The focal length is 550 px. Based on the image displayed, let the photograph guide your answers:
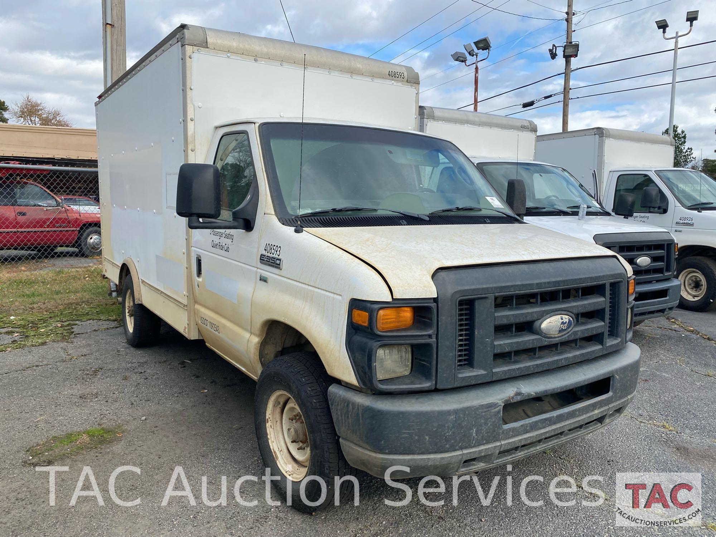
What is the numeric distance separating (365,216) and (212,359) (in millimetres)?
3211

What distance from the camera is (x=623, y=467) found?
363cm

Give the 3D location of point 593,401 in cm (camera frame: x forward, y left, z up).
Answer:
(294, -126, -71)

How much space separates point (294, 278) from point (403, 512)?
146cm

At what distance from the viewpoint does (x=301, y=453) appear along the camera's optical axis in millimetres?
3160

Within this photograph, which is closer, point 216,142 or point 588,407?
point 588,407

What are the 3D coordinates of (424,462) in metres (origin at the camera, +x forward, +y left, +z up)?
(2.51, -0.31, -0.89)

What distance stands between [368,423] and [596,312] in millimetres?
1515

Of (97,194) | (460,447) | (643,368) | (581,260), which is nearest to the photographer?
(460,447)

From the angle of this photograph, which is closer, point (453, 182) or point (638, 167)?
point (453, 182)

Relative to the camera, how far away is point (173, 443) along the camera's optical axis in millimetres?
3883

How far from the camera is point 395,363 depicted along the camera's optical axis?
2570 millimetres

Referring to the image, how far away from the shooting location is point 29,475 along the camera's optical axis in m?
3.40

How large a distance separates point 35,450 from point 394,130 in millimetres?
3393

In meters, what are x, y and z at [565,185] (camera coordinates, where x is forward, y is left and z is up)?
(7.50, -2.84, 1.13)

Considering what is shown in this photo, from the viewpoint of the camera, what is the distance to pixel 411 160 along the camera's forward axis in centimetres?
405

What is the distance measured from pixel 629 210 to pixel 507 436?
5566mm

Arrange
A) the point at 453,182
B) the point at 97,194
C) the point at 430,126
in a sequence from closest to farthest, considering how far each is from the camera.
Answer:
the point at 453,182 → the point at 430,126 → the point at 97,194

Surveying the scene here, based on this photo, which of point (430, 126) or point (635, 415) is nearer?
point (635, 415)

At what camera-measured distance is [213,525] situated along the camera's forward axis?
2953 mm

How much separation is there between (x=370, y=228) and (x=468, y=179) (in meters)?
1.37

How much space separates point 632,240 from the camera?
607 centimetres

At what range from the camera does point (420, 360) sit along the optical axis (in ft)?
8.48
